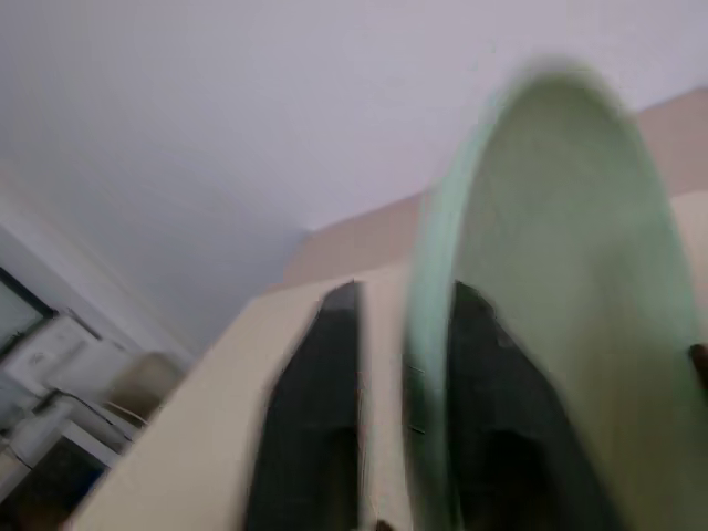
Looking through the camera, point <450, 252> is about 7.6cm away.
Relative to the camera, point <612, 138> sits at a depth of 15.2cm.
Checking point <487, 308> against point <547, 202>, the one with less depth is point <487, 308>.
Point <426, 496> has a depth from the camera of 6.6cm.
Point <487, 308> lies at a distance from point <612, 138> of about 11.8cm.
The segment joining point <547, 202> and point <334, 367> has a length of 10.5cm.
